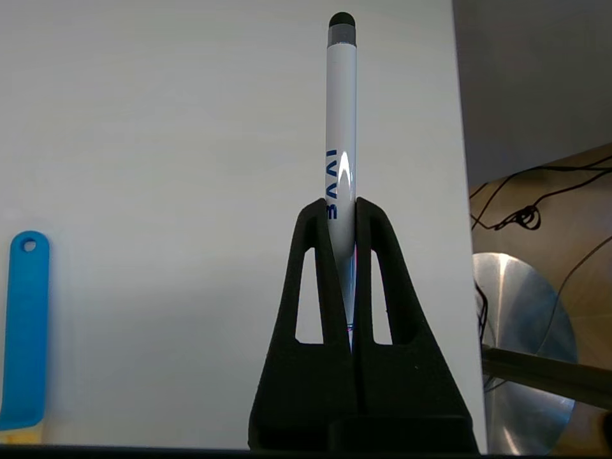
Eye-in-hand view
> is the camera less than 600 mm away from the point at (567, 194)
no
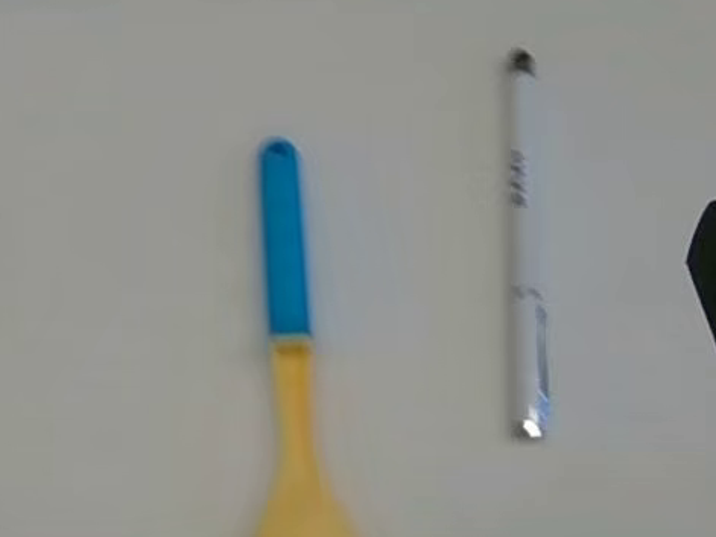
> is the camera less than 200 mm away from the spoon at pixel (291, 406)
no
